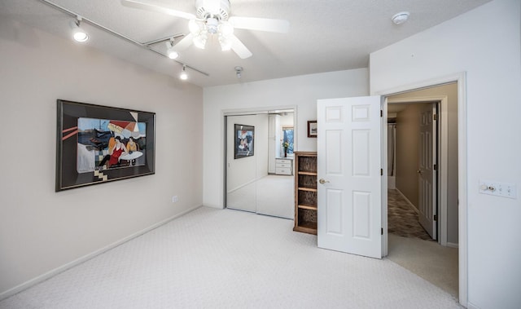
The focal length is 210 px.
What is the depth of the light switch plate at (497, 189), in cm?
169.3
